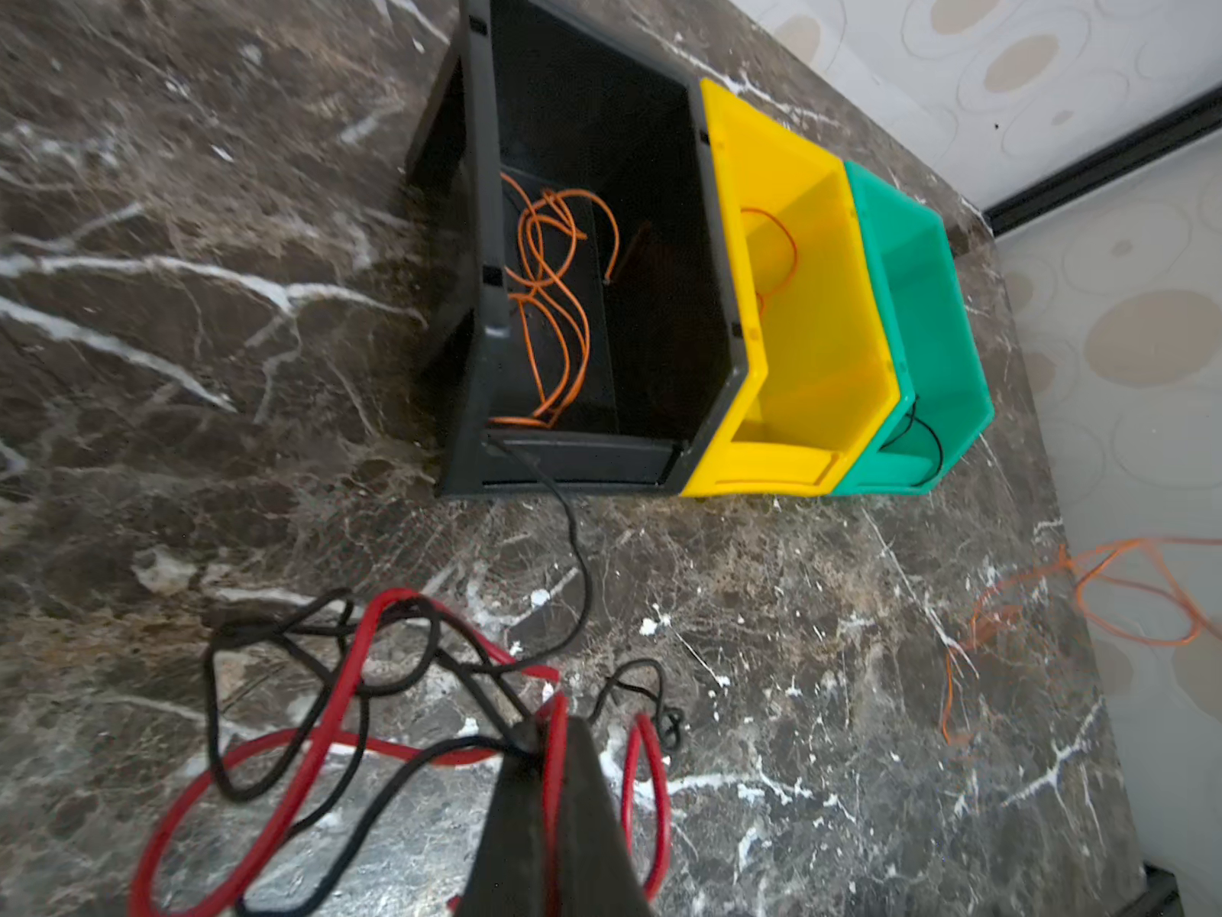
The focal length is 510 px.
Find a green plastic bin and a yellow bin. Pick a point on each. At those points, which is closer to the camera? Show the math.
Green plastic bin: at (942, 415), depth ≈ 35.4 cm
Yellow bin: at (814, 403), depth ≈ 30.6 cm
Depths: 30.6 < 35.4
Closer to the camera: yellow bin
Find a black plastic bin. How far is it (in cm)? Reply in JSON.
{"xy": [549, 106], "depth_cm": 24.0}
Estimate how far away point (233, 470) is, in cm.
18.2
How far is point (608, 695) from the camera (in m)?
0.238
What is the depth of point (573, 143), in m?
0.262
